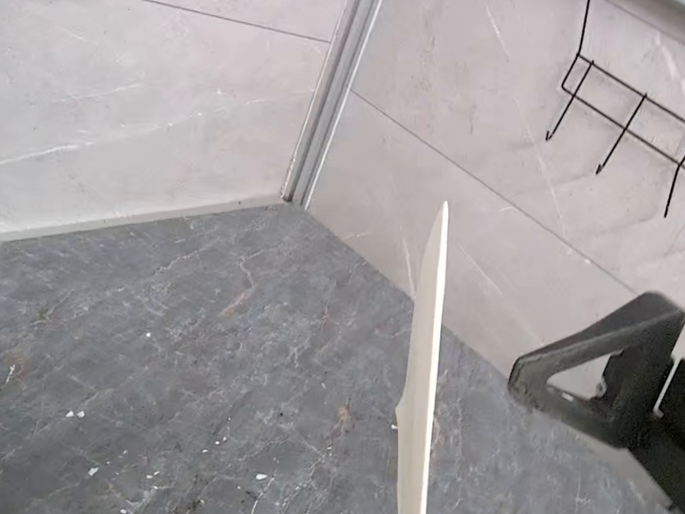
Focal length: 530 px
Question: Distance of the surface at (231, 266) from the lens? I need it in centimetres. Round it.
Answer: 68 centimetres

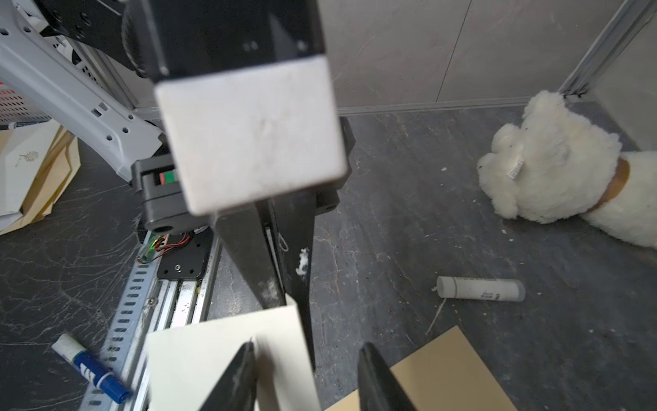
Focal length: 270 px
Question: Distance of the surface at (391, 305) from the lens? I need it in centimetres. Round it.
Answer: 37 centimetres

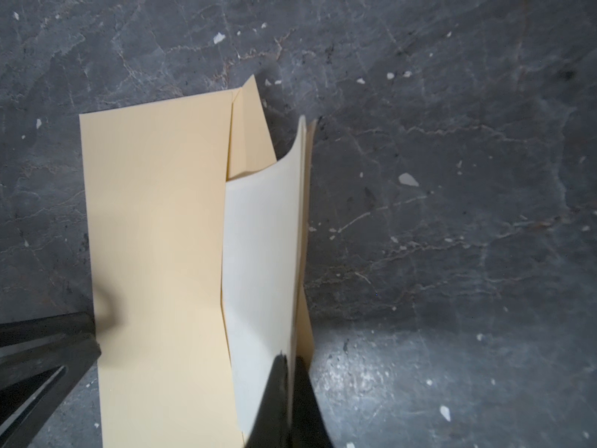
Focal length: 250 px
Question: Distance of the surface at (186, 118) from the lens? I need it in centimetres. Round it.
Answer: 14 centimetres

